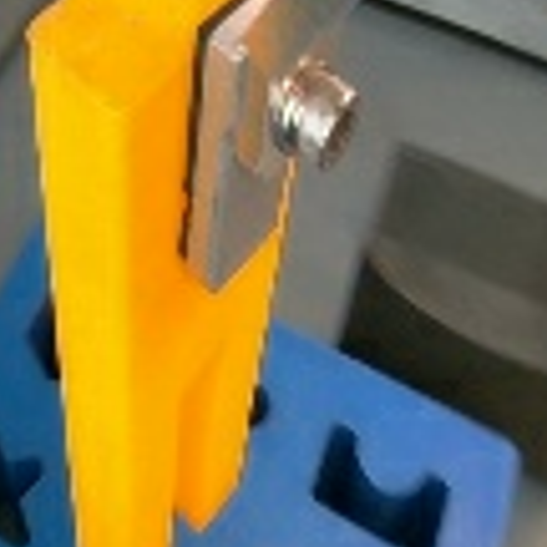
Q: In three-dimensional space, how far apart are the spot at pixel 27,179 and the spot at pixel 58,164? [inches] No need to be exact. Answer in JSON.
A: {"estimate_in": 13}
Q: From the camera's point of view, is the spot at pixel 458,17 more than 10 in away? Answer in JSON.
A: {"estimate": true}
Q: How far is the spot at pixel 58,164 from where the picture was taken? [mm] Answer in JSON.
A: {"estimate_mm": 132}
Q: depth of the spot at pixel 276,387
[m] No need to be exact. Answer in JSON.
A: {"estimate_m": 0.35}
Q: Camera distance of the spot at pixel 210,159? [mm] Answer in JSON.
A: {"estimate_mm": 127}
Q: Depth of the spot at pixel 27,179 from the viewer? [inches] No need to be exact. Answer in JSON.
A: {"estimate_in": 18}
